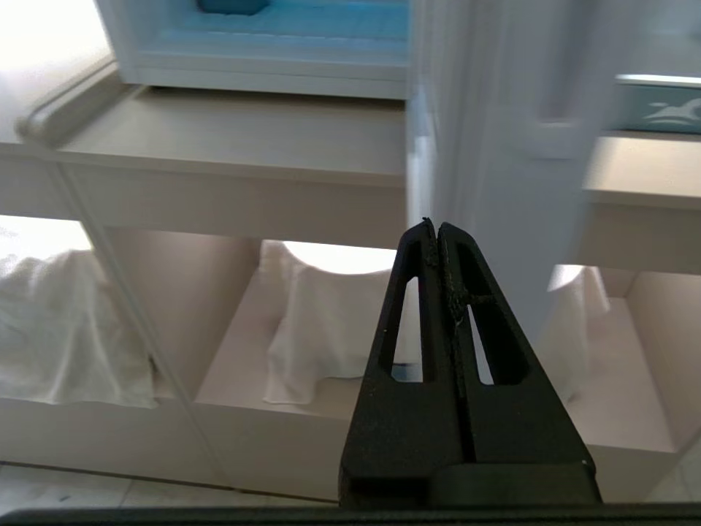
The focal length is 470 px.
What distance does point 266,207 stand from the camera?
1.677 ft

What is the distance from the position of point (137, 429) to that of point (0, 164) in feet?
1.960

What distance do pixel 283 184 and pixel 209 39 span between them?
0.231 m

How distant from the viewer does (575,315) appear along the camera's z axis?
710 millimetres

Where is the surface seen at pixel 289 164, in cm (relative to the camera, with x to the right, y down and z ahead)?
(-5.8, -9.7, 47.3)

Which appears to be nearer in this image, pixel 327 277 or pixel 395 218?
pixel 395 218

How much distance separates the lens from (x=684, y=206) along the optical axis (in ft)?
1.365

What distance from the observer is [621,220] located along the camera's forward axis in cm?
43.9

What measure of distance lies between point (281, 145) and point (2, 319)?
0.706 m

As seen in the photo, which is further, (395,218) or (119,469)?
(119,469)

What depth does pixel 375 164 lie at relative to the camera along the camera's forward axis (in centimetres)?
46.6

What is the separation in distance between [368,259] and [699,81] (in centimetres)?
47.1

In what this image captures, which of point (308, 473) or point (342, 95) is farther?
point (308, 473)

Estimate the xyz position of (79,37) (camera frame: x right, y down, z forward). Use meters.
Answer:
(-0.406, -0.340, 0.759)

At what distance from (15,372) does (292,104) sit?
738 millimetres

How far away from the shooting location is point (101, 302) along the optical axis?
0.835m

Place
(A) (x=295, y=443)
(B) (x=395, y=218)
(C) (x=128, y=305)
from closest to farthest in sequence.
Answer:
(B) (x=395, y=218), (C) (x=128, y=305), (A) (x=295, y=443)

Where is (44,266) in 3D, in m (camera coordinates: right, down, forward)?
(-0.506, 0.005, 0.845)

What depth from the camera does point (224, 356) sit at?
921 mm

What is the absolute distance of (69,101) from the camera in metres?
0.528

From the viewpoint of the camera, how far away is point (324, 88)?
54.5 centimetres

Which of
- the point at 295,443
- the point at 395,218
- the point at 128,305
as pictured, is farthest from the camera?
the point at 295,443

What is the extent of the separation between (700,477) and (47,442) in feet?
5.081
